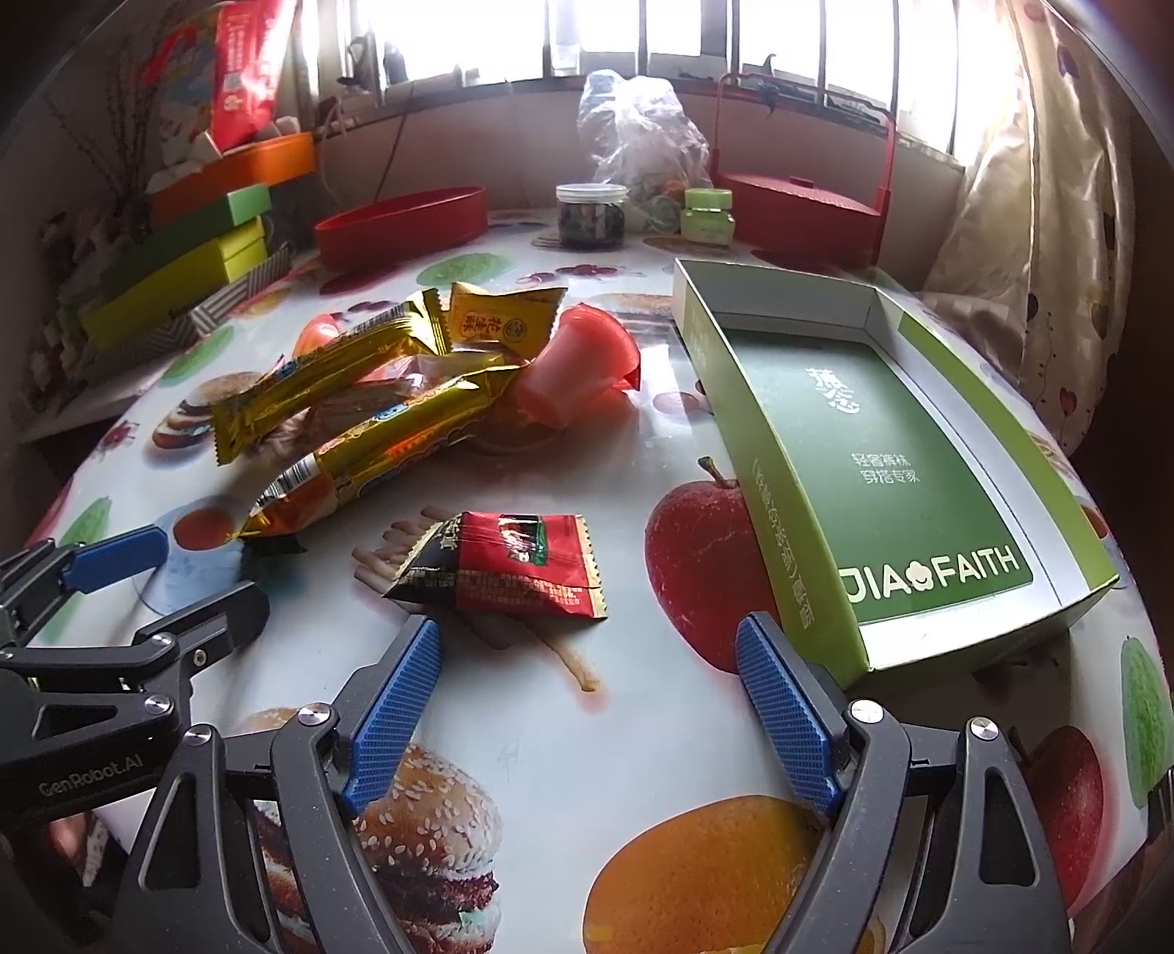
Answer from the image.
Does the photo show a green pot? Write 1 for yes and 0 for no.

1

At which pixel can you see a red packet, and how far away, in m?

(514, 566), 0.12 m

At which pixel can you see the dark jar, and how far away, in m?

(591, 213), 0.37 m

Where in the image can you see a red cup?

(580, 360)

